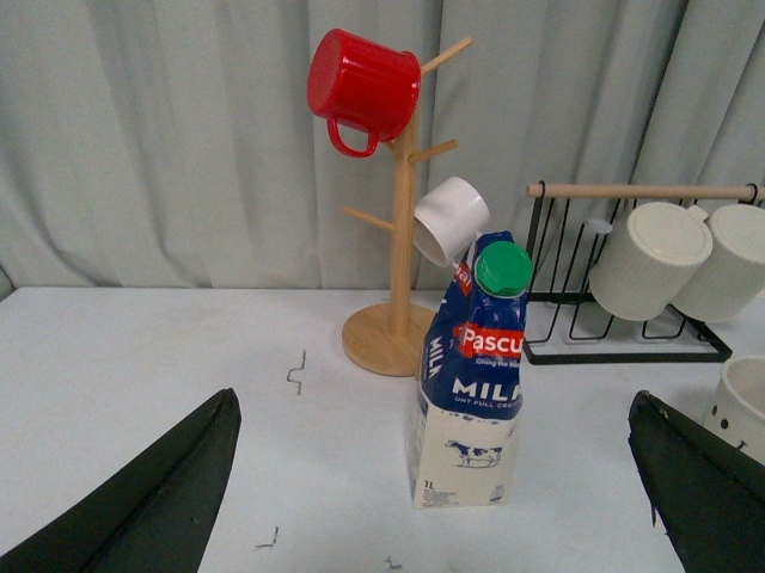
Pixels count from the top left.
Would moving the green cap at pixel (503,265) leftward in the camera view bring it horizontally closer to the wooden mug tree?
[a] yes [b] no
[a] yes
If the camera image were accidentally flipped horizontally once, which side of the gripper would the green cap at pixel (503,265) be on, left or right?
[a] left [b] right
[a] left
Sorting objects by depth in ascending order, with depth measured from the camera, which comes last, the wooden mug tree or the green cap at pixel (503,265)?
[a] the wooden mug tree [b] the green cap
[a] the wooden mug tree
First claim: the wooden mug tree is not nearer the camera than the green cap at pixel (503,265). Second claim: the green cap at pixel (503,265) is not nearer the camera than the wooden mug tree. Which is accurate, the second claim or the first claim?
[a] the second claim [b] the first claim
[b] the first claim
